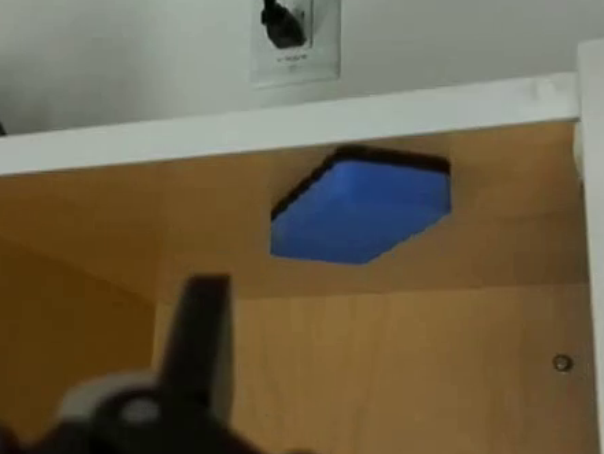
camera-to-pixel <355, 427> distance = 66 cm
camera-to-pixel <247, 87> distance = 78 cm
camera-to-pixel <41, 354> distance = 59 cm
